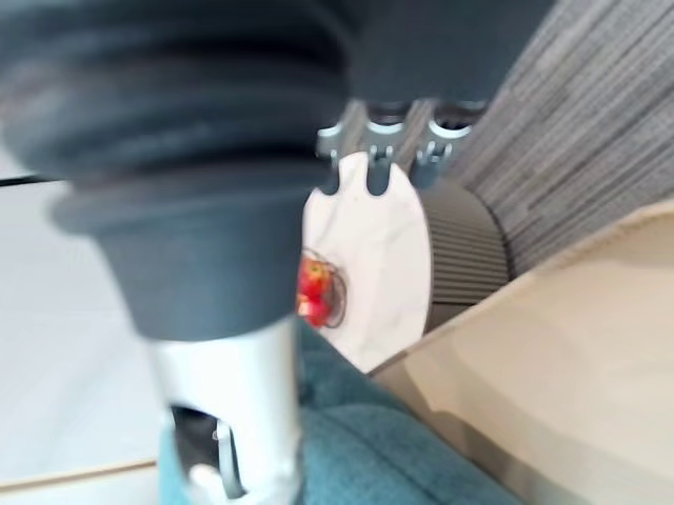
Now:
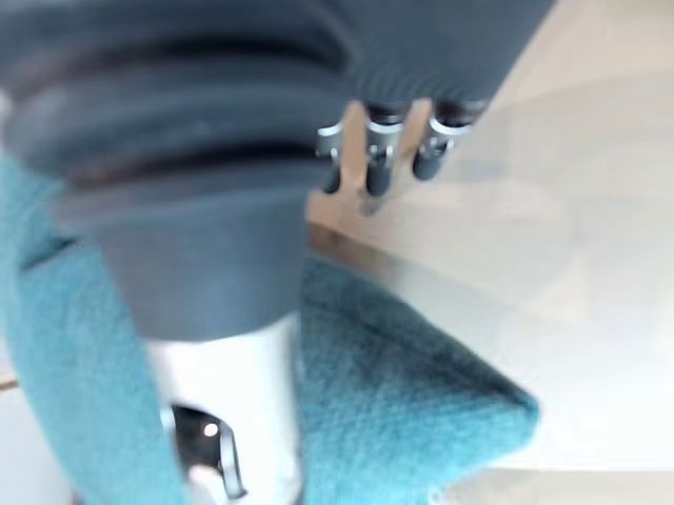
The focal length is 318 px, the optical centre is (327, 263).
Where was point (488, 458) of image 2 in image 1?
out of view
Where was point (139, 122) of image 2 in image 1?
on the gripper
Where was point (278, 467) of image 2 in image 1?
on the gripper
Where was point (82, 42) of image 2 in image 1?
on the gripper
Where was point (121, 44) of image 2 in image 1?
on the gripper
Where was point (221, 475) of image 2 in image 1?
moved
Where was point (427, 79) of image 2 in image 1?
on the gripper
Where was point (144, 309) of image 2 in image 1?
on the gripper
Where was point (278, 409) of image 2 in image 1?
on the gripper
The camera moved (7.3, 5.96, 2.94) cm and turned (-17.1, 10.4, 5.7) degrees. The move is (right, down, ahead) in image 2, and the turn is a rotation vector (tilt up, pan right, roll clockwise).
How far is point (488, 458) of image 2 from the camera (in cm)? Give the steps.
Match in image 1: out of view, so can't triangulate
Estimated depth ≈ 8.8 cm
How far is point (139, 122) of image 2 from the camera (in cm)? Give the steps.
Match in image 1: it moves with the camera, so can't triangulate
Estimated depth ≈ 4.3 cm
